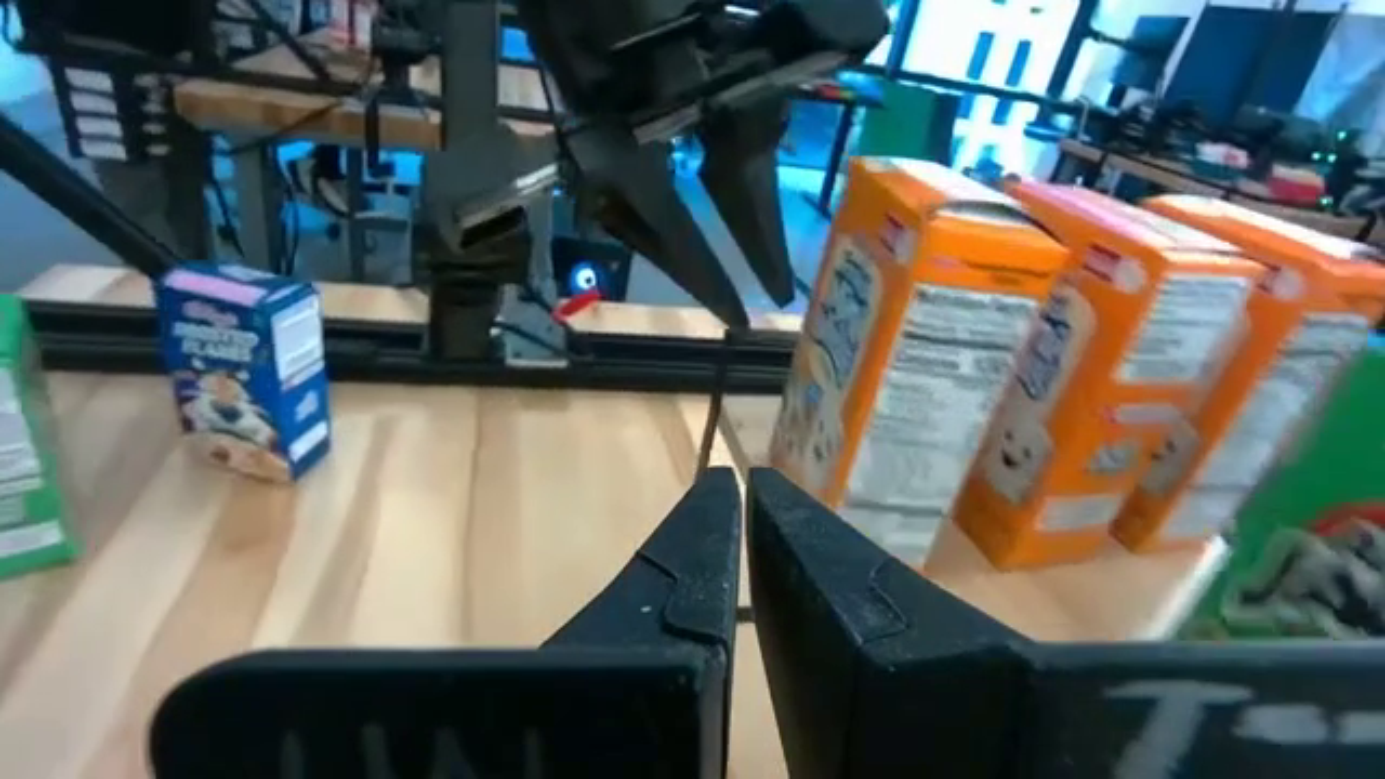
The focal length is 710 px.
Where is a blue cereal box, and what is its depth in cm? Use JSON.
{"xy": [239, 312], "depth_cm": 38.4}
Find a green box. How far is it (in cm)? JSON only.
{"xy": [35, 531], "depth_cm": 34.2}
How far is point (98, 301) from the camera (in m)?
0.588
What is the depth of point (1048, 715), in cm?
3.4
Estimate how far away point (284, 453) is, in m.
0.423
